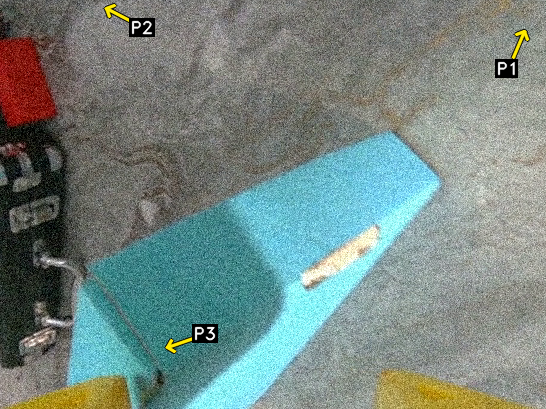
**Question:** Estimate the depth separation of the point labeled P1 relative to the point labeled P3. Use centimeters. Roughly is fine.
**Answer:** 5

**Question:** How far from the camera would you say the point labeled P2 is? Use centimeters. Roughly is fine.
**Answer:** 28

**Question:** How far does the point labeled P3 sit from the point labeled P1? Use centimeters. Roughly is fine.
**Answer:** 14

